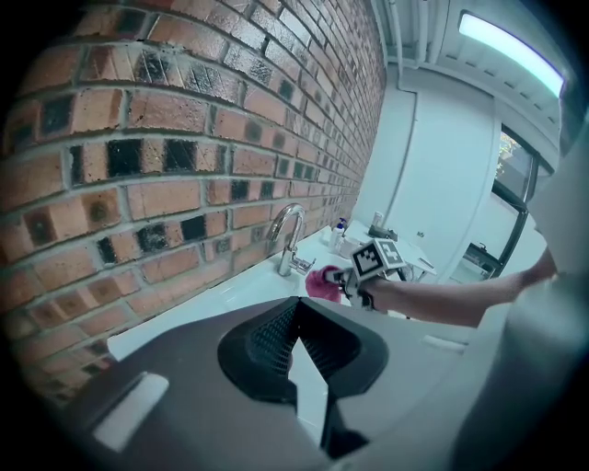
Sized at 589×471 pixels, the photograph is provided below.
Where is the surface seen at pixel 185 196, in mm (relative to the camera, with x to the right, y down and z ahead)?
(-174, -58, 179)

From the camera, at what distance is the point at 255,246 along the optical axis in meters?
0.381

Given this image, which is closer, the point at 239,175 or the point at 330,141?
the point at 239,175

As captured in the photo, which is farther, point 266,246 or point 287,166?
point 266,246

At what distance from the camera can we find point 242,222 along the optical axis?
304mm

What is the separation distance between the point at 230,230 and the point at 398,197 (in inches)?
62.77

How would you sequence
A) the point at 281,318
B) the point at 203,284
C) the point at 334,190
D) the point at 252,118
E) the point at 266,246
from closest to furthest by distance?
1. the point at 281,318
2. the point at 252,118
3. the point at 203,284
4. the point at 266,246
5. the point at 334,190

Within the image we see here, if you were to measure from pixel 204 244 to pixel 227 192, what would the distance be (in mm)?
110

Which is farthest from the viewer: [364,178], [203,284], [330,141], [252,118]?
[364,178]

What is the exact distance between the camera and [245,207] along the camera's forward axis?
29.4cm

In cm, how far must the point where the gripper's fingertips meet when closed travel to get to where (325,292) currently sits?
27.3

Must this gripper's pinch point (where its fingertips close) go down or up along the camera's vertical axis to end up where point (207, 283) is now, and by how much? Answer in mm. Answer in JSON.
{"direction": "down", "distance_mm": 64}

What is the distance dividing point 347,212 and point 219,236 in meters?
1.235

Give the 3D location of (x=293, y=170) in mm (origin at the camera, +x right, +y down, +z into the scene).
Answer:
(-10, -180, 374)

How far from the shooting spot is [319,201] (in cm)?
63.1

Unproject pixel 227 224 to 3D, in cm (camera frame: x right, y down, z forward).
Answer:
(-14.4, -1.8, 27.3)

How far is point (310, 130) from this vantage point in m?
0.352

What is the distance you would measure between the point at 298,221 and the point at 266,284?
0.683ft

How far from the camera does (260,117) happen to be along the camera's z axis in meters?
0.217

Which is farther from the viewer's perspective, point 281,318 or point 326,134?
point 326,134

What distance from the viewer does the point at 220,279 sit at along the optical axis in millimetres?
311

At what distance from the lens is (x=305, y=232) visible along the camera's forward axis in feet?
2.080

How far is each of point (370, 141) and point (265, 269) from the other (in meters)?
1.376

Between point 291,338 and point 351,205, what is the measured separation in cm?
139.0

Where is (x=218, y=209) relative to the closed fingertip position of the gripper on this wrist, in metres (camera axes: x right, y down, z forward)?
(-0.155, -0.099, 0.130)

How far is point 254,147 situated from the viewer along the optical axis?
0.243 meters

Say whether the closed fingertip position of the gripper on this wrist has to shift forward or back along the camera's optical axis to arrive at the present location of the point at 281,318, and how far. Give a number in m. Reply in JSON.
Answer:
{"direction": "back", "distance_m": 0.029}
